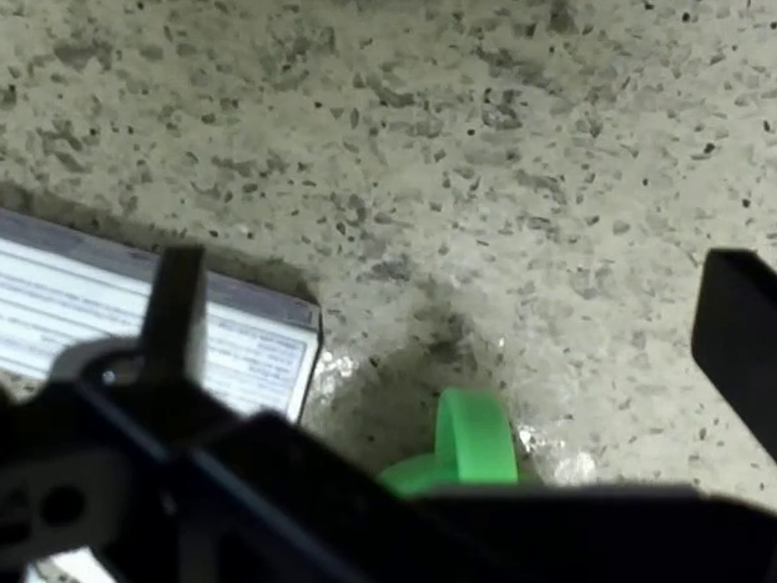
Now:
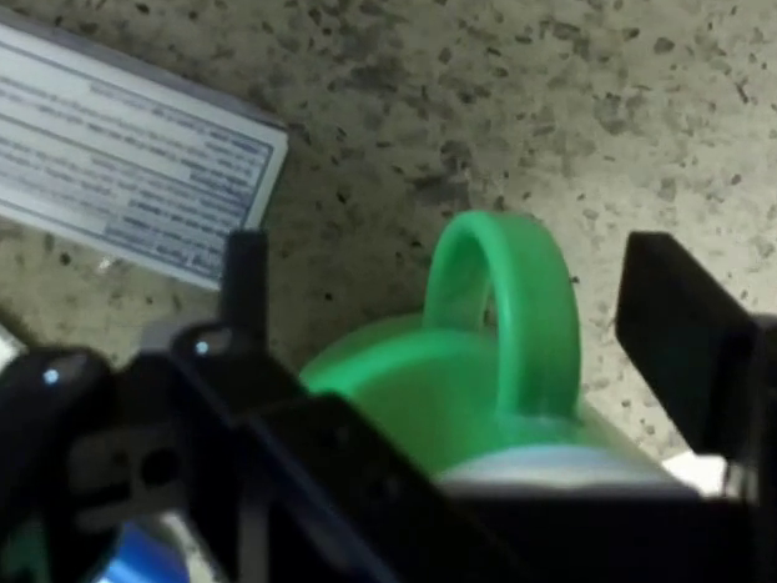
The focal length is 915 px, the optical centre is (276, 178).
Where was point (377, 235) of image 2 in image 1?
[404, 388]
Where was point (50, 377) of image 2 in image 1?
on the gripper
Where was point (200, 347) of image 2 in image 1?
on the gripper
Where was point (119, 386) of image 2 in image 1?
on the gripper
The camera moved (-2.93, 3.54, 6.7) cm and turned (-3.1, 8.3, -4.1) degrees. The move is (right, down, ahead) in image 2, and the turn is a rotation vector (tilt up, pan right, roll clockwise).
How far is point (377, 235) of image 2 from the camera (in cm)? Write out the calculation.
In image 1: (404, 388)
Lens distortion: small
Without the rotation = (404, 388) rotated by (3.1, -8.3, 4.1) degrees = (257, 339)
Parallax in x = 257 - 377 = -120 px
Pixels from centre = 257 - 276 = -19 px
Depth = (focal length * move right - pixels from centre * move ahead) / parallax = (915 * (-2.93) - (-19) * 6.7) / (-120) = (-2680.95 - (-127.3)) / (-120) = -2553.65 / (-120) = 21.3 cm
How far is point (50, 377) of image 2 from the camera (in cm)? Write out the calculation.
In image 1: it moves with the camera, so can't triangulate
Depth: about 11.1 cm
